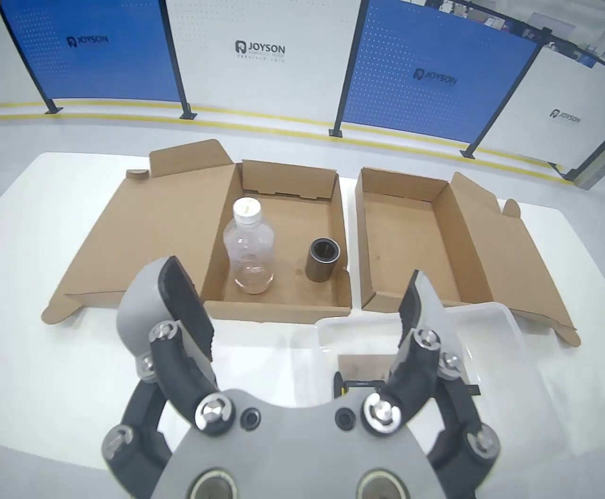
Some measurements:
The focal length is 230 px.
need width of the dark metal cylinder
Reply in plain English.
I'd estimate 0.05 m.
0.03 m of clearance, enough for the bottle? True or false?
False
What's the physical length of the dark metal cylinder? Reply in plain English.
My estimate is 0.08 m.
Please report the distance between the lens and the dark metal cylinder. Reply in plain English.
It's 0.38 m away.
